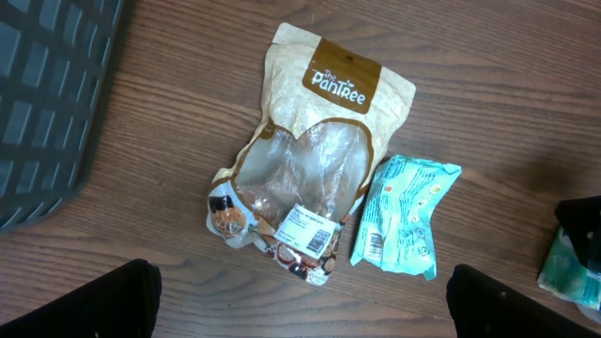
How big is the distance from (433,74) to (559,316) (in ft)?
1.007

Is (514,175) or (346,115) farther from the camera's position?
(514,175)

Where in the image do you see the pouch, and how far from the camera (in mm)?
[315,161], 280 mm

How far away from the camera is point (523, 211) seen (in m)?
0.331

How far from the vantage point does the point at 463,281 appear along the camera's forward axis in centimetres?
8.8

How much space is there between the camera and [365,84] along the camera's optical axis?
29.5 cm

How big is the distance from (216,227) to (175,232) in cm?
5.5

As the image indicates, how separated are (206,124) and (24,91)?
144 mm

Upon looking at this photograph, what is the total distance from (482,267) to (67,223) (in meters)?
0.426

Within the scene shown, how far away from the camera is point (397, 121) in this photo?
306mm

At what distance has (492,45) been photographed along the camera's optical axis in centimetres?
33.2

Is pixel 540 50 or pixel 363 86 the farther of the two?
pixel 540 50

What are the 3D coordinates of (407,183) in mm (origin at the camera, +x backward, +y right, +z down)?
(-286, 99, 13)

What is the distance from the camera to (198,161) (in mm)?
303

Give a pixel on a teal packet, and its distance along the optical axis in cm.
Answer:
(405, 218), 29.1 cm

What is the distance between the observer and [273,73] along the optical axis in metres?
0.287

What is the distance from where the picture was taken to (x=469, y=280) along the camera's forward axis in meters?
0.085

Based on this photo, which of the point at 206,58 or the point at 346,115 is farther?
the point at 206,58

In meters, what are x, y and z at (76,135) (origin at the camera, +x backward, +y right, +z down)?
(-0.240, -0.179, -0.027)
